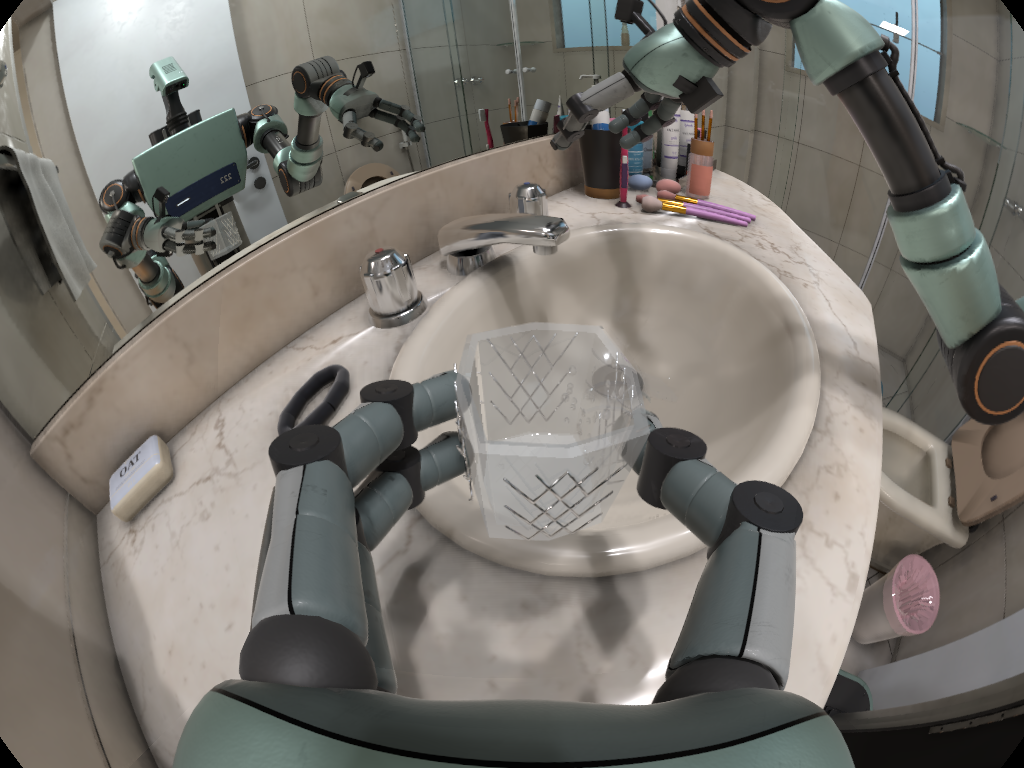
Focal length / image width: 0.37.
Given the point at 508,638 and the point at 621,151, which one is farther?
the point at 621,151

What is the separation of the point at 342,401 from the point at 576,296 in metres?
0.302

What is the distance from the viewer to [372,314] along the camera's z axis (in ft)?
1.095

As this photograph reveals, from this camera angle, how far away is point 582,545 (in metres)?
0.169

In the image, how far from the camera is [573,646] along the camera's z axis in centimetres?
14.1

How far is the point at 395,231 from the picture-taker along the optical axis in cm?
37.6

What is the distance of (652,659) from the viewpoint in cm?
13.1

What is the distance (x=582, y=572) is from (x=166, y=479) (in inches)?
12.95

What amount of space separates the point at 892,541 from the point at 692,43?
1.365 meters

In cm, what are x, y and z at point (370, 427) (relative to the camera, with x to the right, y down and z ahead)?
(-3.5, 1.1, 8.8)

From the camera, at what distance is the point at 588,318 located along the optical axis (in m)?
0.461

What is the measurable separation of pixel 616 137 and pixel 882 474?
1006 millimetres

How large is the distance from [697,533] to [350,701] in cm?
8.6

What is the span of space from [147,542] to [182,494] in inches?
2.18

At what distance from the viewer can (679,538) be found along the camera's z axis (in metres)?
0.164

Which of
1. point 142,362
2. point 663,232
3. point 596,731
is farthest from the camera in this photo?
point 663,232

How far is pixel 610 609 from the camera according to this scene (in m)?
0.152

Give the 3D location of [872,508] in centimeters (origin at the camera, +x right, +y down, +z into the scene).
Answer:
(23.4, 8.1, 15.3)

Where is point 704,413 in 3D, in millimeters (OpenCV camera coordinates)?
(196, 30, 346)

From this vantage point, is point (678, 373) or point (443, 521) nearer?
point (443, 521)

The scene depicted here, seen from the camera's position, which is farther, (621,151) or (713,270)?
(621,151)

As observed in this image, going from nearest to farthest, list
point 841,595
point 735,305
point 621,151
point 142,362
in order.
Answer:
1. point 841,595
2. point 142,362
3. point 735,305
4. point 621,151

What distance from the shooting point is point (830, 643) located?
0.109m
